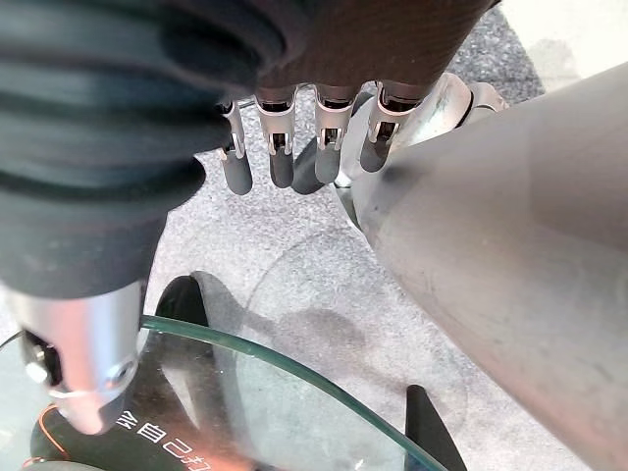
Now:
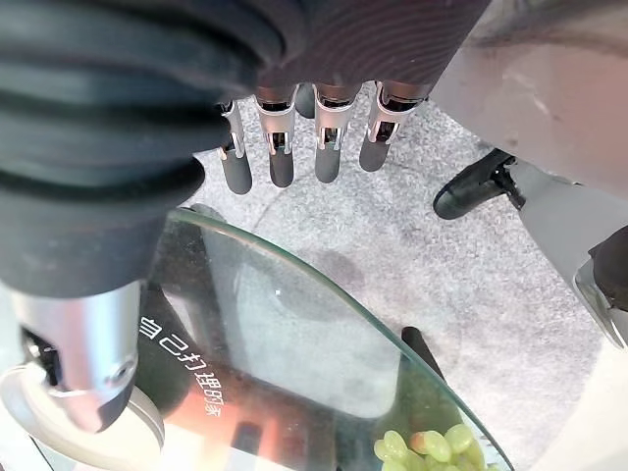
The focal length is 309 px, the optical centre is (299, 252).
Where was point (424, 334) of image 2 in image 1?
[429, 392]
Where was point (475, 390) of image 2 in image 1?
[486, 447]
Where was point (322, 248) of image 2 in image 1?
[321, 309]
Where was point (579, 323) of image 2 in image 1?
hidden
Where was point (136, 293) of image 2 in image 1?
on the gripper
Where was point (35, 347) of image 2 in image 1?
on the gripper
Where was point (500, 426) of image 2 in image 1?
out of view
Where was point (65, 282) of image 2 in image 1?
on the gripper
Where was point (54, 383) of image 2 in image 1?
on the gripper
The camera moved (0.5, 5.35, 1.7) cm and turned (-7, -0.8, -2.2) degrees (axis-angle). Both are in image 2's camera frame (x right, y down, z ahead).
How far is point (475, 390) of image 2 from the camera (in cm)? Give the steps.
In image 1: (486, 447)
Lens distortion: small
With the camera's turn undone = (486, 447) rotated by (7, 0.8, 2.2) degrees = (473, 406)
Parallax in y = 406 - 390 = 16 px
Pixels from centre = 406 - 252 = 154 px
Depth = (focal length × move down - pixels from centre × move ahead) / parallax = (309 × 5.35 - 154 × 1.7) / 16 = (1653.15 - 261.8) / 16 = 1391.35 / 16 = 87.0 cm
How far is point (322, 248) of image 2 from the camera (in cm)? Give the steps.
In image 1: (321, 309)
Lens distortion: small
With the camera's turn undone = (321, 309) rotated by (7, 0.8, 2.2) degrees = (324, 272)
Parallax in y = 272 - 248 = 24 px
Pixels from centre = 272 - 252 = 20 px
Depth = (focal length × move down - pixels from centre × move ahead) / parallax = (309 × 5.35 - 20 × 1.7) / 24 = (1653.15 - 34) / 24 = 1619.15 / 24 = 67.5 cm
